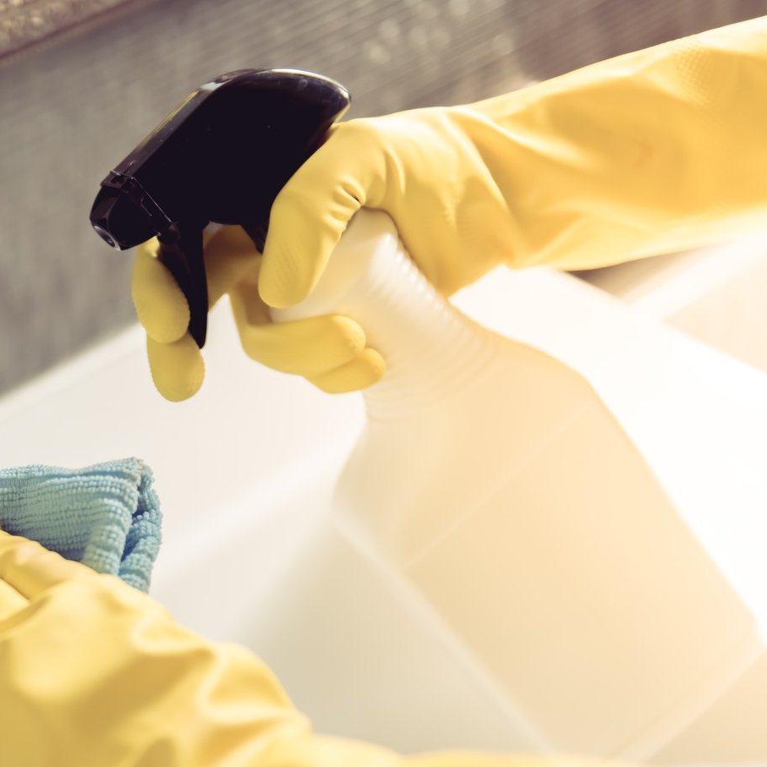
1. What is the distance between the black spray nozzle near (216, 168) and pixel (213, 447), measured point to point? In centimetres, please. Reply in plain English.
The segment joining the black spray nozzle near (216, 168) and pixel (213, 447) has a length of 26.2 cm.
2. What is the distance between pixel (255, 26) and pixel (242, 392), measured point to point? In centimetres, please. Reply in plain English.
The segment joining pixel (255, 26) and pixel (242, 392) has a length of 17.1 cm.
3. For pixel (242, 392) and the black spray nozzle near (216, 168), how much farther from the camera is the first? In centimetres, please. Reply in plain English.
The depth of pixel (242, 392) exceeds that of the black spray nozzle near (216, 168) by 27.7 cm.
4. How far does the camera sit from pixel (203, 572)? In centimetres, please. Reply in plain English.
Relative to the camera, pixel (203, 572) sits at a depth of 89.0 cm.
5. What's the depth to pixel (255, 26)? In centimetres, please. Reply in plain English.
In camera coordinates, pixel (255, 26) has a depth of 92.6 cm.
6. Camera distance of pixel (213, 447)? In centimetres, please. Reply in plain English.
From the viewpoint of this photo, pixel (213, 447) is 93.0 cm away.
